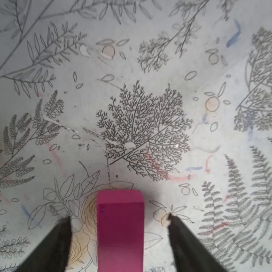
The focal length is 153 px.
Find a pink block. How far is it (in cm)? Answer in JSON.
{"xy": [120, 231], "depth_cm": 8.6}
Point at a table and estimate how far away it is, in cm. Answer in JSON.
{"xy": [227, 70], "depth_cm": 9.3}
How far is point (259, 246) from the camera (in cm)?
11.8
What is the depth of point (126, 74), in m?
0.091
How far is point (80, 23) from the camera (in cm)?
8.5
